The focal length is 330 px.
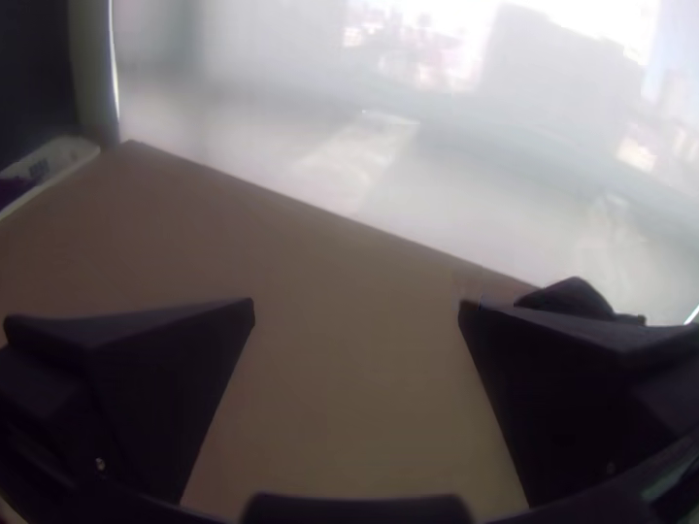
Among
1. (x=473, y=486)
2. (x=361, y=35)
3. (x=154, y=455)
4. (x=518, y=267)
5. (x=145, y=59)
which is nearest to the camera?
(x=154, y=455)

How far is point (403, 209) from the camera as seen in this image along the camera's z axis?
0.654 m

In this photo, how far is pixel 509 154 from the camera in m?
0.498

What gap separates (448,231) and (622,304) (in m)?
0.441

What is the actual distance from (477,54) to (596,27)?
0.213 m

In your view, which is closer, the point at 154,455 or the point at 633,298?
the point at 154,455

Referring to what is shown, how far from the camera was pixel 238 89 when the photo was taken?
0.652 metres

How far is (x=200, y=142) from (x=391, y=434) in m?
0.833

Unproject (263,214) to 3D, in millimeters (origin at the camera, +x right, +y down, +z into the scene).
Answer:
(-147, -78, 554)

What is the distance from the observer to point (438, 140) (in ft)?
1.775

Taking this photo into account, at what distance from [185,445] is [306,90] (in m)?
0.648

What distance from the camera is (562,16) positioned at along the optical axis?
0.319m

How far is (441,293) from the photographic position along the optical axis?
18.20 inches

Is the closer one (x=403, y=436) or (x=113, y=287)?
(x=403, y=436)

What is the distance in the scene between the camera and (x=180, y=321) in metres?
0.069

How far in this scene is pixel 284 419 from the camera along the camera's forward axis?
0.313 m

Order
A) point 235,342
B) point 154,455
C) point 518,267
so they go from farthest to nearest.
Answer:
1. point 518,267
2. point 235,342
3. point 154,455

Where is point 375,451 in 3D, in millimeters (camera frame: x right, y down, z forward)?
(24, 192, 296)

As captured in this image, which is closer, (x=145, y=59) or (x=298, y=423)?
(x=298, y=423)

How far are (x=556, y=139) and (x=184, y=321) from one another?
57.2 centimetres

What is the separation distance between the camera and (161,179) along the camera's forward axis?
610 millimetres

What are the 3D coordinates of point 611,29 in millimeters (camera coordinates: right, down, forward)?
(400, -337, 290)

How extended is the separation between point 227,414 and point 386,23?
0.604m
